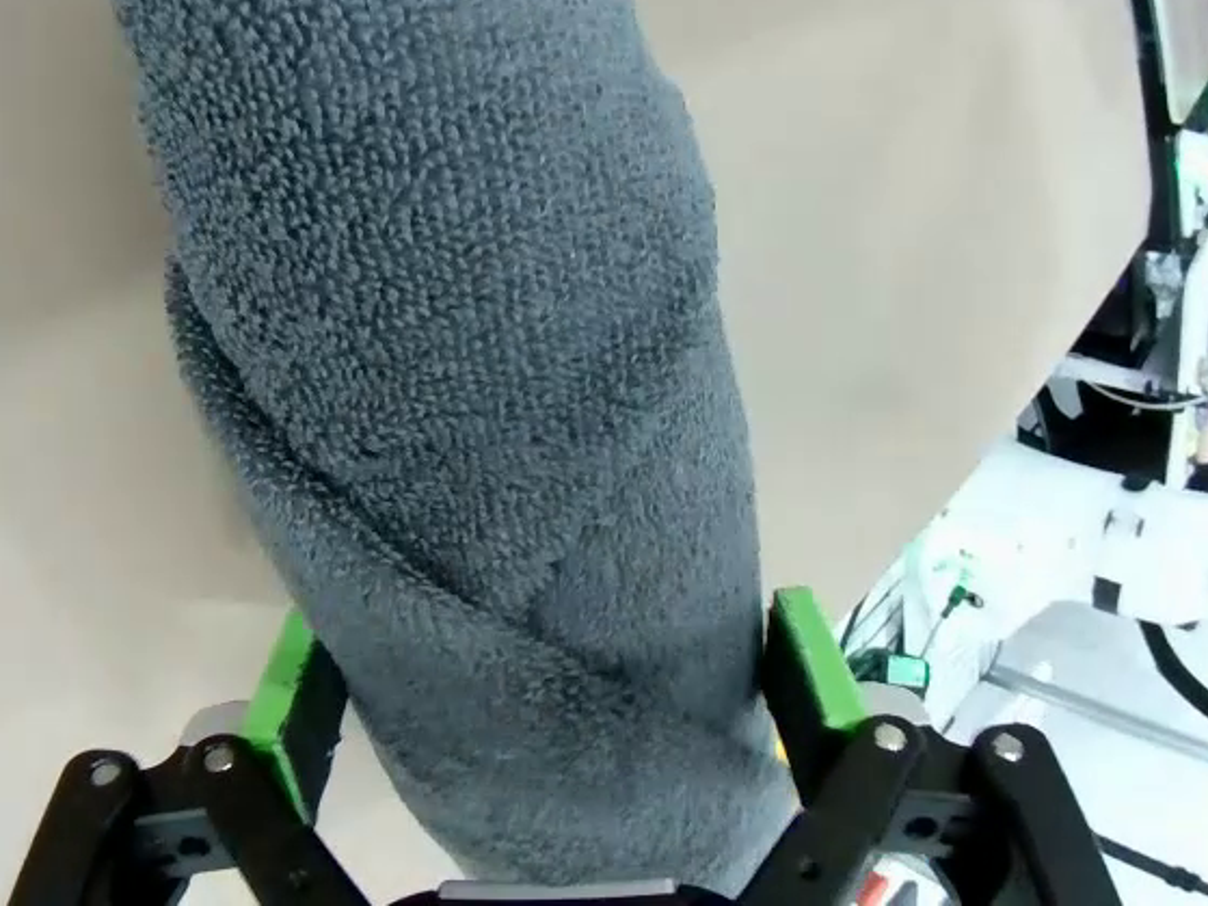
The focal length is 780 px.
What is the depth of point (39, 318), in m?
0.127
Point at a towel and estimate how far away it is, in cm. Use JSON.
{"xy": [437, 303], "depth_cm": 9.2}
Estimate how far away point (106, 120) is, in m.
0.128
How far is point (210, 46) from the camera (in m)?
0.076
